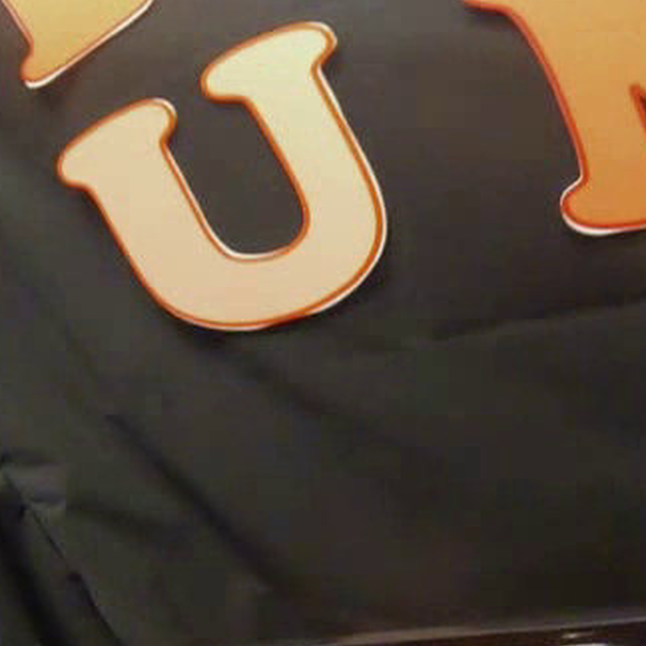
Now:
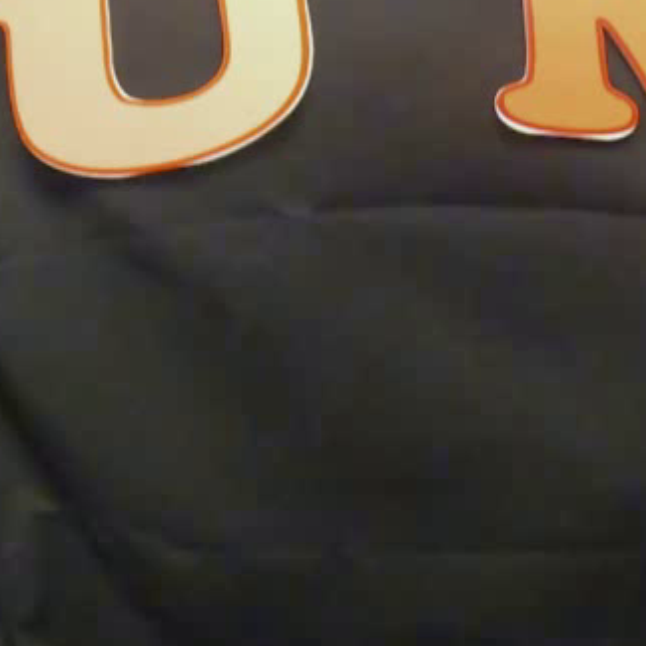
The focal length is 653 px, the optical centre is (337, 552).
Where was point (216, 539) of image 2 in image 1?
[413, 612]
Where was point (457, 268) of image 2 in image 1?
[572, 372]
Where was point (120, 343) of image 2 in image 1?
[299, 465]
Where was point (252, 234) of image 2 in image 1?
[385, 366]
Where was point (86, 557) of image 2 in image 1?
[306, 630]
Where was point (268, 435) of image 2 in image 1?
[441, 529]
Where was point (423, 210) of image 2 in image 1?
[529, 324]
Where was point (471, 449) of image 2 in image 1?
[618, 525]
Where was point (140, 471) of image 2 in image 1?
[339, 564]
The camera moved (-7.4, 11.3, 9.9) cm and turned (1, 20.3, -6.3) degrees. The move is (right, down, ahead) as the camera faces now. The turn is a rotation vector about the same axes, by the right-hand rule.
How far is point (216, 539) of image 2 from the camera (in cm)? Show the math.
Same point in image 1: (413, 612)
Lens distortion: too large to triangulate
Depth ≈ 70.6 cm
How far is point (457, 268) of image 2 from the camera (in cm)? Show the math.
Same point in image 1: (572, 372)
Lens distortion: too large to triangulate
Depth ≈ 50.7 cm
